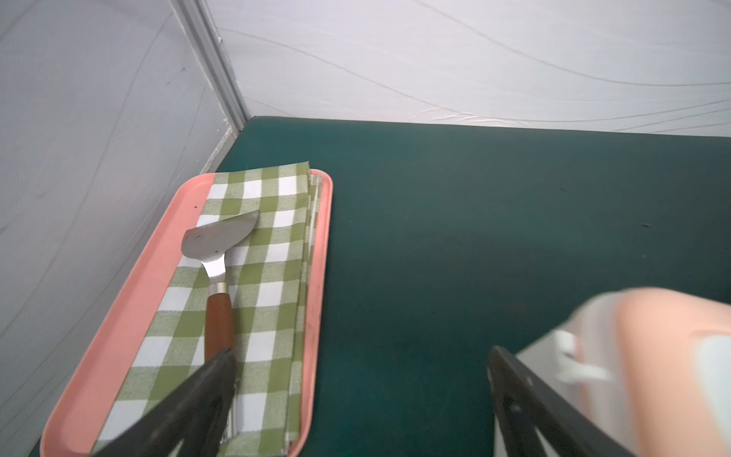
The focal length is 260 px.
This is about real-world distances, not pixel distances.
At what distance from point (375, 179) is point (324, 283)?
162 millimetres

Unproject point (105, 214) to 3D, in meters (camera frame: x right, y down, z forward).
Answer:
(-0.280, -0.009, 0.279)

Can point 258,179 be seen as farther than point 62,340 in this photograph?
Yes

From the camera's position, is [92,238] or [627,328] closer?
[627,328]

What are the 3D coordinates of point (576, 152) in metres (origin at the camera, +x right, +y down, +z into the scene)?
(0.313, -0.096, 0.371)

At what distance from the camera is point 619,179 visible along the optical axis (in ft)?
1.10

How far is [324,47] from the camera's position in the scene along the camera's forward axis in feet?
1.17

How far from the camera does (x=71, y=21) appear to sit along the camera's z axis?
24.3cm

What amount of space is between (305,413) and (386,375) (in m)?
0.07

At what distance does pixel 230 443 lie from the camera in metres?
0.19

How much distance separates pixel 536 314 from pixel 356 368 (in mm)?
178

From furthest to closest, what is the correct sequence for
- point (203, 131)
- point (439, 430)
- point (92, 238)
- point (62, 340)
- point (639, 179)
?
point (203, 131), point (639, 179), point (92, 238), point (62, 340), point (439, 430)

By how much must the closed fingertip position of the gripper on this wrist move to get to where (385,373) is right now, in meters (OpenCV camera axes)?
(0.021, 0.074, 0.129)

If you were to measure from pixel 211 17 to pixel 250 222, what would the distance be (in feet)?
0.88

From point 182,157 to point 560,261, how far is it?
506mm

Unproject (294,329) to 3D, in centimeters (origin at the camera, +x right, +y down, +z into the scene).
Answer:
(-6.3, 9.5, 24.2)

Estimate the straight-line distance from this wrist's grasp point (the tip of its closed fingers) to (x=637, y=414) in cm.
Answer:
9.9

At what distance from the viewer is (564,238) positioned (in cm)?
28.9

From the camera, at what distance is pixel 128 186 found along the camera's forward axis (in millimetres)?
304

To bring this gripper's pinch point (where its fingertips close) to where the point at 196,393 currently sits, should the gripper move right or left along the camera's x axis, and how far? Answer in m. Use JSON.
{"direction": "left", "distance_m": 0.048}

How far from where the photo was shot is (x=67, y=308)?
24.4 centimetres

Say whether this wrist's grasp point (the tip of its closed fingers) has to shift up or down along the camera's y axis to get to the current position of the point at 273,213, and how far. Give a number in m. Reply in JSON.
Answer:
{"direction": "up", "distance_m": 0.062}

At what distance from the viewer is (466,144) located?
39.7cm

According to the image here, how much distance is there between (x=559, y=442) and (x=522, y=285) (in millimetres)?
229

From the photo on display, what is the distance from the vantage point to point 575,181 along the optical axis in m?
0.34

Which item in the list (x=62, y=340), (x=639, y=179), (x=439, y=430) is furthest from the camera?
(x=639, y=179)

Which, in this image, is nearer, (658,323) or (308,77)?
(658,323)
